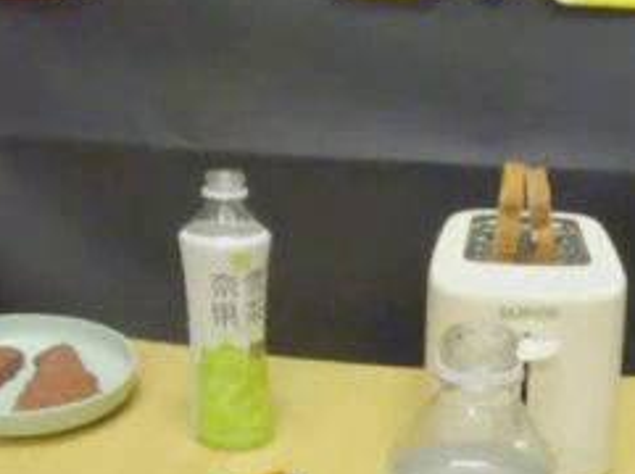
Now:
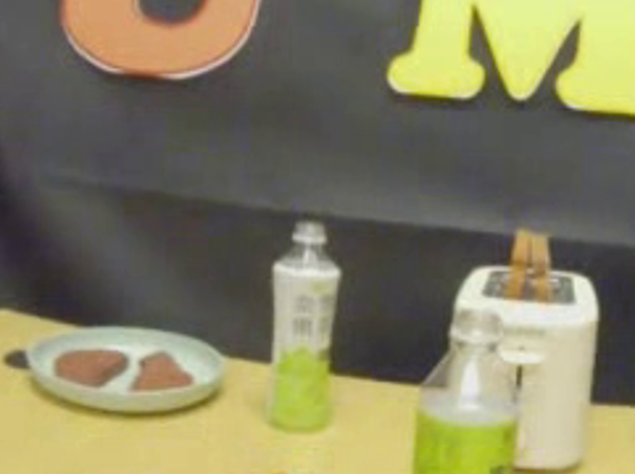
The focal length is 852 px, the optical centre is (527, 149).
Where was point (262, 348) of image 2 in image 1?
[182, 339]
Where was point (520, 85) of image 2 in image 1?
out of view
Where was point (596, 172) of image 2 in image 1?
[597, 82]
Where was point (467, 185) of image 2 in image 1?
[436, 106]
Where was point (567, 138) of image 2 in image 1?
[558, 41]
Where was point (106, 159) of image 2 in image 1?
out of view
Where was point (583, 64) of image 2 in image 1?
out of view
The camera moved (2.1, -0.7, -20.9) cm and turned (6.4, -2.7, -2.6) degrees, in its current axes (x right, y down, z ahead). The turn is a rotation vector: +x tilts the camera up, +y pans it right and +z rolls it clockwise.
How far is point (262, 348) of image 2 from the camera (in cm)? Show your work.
Same point in image 1: (182, 339)
Lens distortion: too large to triangulate
Estimated depth: about 95.9 cm
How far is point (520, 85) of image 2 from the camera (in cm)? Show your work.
Same point in image 1: out of view, so can't triangulate
Estimated depth: about 101.0 cm
